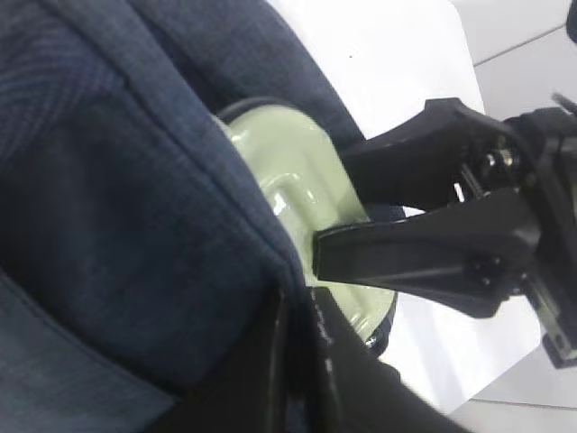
estimated depth of pixel column 429, row 59 (centimetres)	60.2
estimated depth of pixel column 361, row 59 (centimetres)	50.6
estimated depth of pixel column 526, row 395 (centimetres)	104.1
estimated depth of pixel column 371, row 380 (centimetres)	7.4
